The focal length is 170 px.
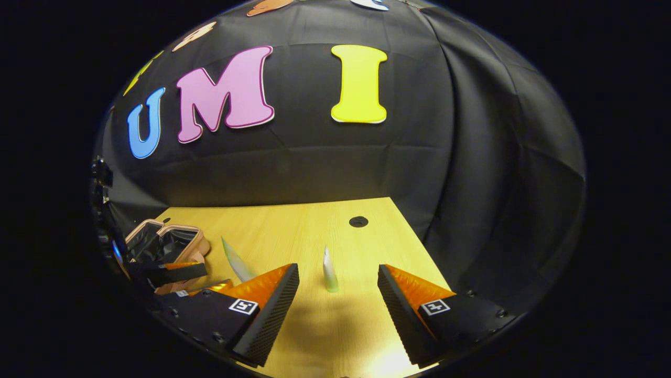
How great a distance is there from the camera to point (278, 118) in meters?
0.393

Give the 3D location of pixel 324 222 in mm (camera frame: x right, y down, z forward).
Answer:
(-34, 91, 474)

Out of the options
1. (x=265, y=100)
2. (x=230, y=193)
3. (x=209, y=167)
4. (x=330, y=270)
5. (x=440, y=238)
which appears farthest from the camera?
(x=440, y=238)

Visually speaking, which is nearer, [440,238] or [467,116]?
[467,116]

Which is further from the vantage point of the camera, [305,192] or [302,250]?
[305,192]

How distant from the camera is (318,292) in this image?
10.17 inches

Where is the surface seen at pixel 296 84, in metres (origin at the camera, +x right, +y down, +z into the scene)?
(-0.104, -0.324, 0.346)

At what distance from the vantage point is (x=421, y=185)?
55.6 centimetres

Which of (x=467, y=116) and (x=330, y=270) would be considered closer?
(x=330, y=270)

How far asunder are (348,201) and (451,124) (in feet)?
1.621

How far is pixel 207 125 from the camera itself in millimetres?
353

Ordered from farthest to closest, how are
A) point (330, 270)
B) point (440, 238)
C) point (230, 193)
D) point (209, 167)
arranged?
point (440, 238) > point (230, 193) > point (209, 167) > point (330, 270)

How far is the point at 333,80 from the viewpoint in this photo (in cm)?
35.3

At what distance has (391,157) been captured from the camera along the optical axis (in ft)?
1.633

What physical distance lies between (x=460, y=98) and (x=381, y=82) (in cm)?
31.0

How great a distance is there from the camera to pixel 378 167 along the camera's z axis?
0.513m

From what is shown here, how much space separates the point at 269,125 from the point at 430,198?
2.036 ft

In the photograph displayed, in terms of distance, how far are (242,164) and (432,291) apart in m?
0.547

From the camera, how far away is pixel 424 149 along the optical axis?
0.490m

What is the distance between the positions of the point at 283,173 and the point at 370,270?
0.386 m

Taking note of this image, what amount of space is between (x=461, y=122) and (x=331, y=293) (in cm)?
67.6

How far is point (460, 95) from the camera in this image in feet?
1.221

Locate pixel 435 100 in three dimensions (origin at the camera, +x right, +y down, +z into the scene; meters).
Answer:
(0.327, -0.349, 0.403)
